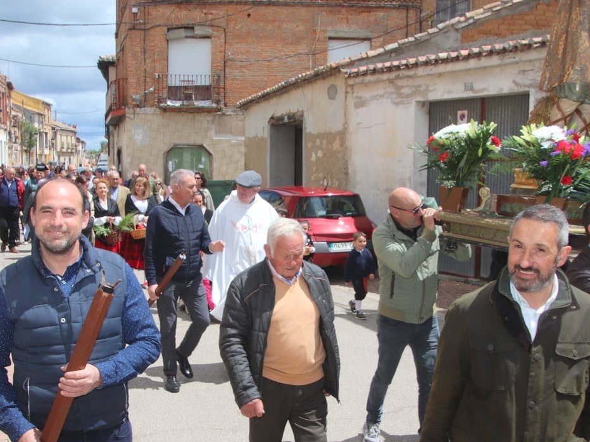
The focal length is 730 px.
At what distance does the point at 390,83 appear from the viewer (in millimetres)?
14178

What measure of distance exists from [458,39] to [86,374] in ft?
46.9

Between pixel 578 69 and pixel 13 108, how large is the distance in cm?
7902

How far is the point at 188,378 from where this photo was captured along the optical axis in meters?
6.75

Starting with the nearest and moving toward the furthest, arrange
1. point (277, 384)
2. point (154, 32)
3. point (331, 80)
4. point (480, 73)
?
point (277, 384) < point (480, 73) < point (331, 80) < point (154, 32)

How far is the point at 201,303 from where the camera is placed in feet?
21.8

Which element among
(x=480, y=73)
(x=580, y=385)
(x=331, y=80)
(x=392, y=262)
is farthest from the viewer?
(x=331, y=80)

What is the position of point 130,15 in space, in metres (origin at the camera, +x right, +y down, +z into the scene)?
(-6.46, -8.03, 28.87)

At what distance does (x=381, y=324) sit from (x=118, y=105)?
28.0 meters

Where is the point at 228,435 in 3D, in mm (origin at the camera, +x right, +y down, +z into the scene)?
(-492, 1582, 5314)

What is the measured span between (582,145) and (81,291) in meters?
3.80

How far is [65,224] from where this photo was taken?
2.73 m

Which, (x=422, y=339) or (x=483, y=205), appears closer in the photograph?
(x=422, y=339)

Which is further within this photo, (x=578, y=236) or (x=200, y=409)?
(x=200, y=409)

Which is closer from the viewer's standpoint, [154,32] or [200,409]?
[200,409]

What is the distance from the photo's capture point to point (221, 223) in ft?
23.0

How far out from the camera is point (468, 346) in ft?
8.42

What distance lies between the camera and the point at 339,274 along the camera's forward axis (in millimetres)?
12542

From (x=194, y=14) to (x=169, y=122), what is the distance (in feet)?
14.2

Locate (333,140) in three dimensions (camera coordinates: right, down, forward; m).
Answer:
(0.85, -1.81, 16.51)

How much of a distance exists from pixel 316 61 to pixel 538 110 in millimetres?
22963

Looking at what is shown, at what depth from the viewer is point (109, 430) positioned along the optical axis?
9.29 feet

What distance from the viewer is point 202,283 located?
6.76m
